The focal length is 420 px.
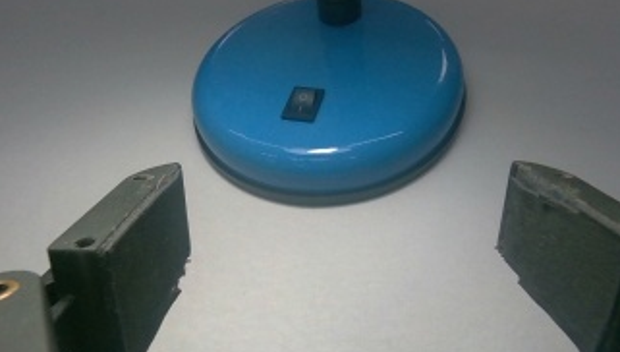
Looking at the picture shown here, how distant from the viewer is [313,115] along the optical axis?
0.623 feet

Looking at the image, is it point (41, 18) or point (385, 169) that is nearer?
point (385, 169)

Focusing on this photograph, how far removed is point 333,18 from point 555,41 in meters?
0.130

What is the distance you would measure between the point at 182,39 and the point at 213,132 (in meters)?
0.120

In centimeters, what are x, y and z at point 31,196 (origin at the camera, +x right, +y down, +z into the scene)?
(-14.0, 1.0, 21.2)

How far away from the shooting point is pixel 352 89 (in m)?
0.199

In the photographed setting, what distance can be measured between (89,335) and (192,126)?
0.566 feet

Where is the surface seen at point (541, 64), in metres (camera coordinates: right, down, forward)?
(0.128, -0.061, 0.231)

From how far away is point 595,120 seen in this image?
0.664 feet

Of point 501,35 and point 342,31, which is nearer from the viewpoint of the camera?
point 342,31

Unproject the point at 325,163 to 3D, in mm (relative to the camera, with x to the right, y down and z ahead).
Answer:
(7, -5, 179)

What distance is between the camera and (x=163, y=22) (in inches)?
11.94

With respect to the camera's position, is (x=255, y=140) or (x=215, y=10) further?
(x=215, y=10)

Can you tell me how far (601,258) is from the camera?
71mm

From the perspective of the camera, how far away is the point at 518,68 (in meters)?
0.231

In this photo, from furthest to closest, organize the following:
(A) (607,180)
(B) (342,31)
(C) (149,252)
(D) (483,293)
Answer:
(B) (342,31)
(A) (607,180)
(D) (483,293)
(C) (149,252)

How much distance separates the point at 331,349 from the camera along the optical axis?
14.9 cm

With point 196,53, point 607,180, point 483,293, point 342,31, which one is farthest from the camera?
point 196,53

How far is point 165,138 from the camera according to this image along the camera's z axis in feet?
0.745

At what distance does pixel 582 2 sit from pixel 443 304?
0.734 ft

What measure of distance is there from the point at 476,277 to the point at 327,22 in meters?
0.152

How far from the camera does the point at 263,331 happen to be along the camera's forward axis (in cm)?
15.6

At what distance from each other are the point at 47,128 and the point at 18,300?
0.217 m
